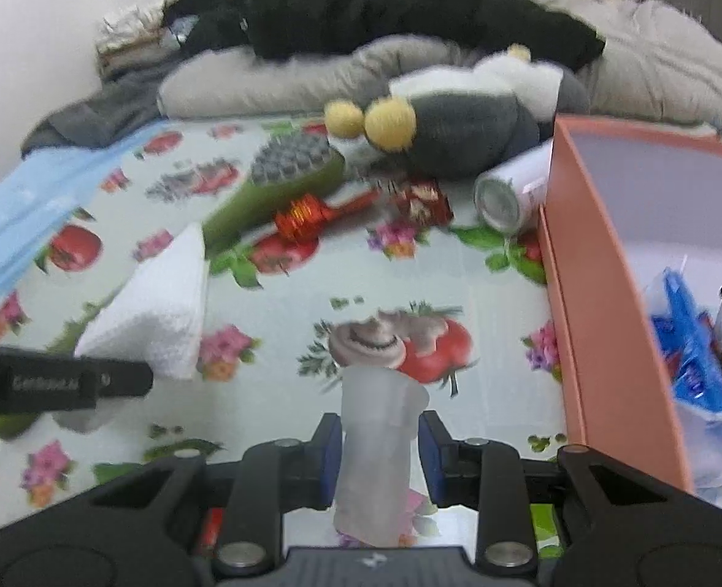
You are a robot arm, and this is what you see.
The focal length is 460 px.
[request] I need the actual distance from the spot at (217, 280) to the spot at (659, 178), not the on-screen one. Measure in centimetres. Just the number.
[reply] 40.8
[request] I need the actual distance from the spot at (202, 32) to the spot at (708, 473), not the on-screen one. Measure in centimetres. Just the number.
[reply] 112.6
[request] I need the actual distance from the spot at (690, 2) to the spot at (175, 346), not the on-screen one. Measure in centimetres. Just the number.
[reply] 234.6
